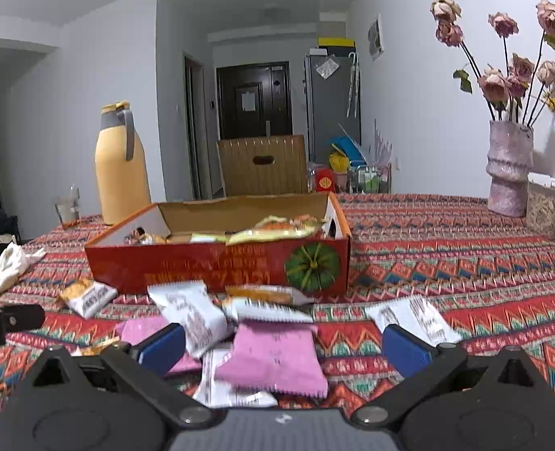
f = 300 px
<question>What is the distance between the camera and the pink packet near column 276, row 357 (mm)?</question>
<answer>about 193 millimetres</answer>
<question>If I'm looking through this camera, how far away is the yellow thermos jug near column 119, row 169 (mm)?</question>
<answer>about 662 millimetres</answer>
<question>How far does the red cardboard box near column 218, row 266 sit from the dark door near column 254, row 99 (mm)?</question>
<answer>about 4819 millimetres</answer>
